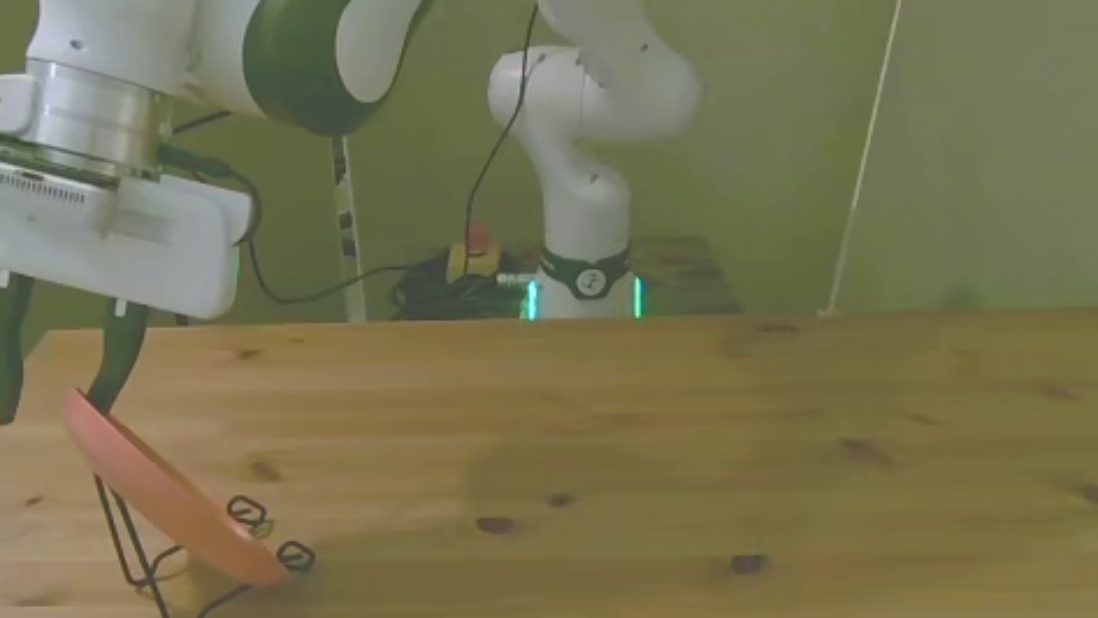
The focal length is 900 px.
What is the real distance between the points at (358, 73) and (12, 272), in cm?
24.5
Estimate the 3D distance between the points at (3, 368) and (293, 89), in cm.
25.3
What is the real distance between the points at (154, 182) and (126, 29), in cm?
8.5
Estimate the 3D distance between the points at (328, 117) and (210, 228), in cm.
9.8
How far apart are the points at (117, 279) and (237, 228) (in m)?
0.079
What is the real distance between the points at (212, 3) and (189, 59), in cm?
3.8
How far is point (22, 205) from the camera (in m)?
0.538
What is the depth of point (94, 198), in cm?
53.8
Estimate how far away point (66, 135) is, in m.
0.504
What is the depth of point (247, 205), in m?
0.548
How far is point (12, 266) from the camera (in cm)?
55.5
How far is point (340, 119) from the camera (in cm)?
54.7
